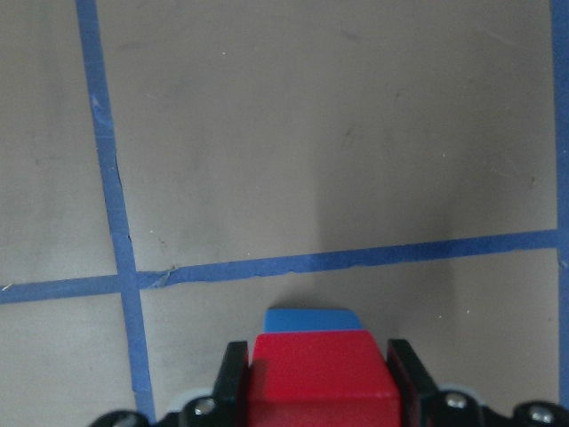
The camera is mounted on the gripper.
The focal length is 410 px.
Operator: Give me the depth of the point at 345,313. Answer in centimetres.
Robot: about 21.9 centimetres
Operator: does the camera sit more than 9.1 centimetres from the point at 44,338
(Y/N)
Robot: Y
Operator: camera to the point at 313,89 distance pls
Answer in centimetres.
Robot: about 20.9 centimetres
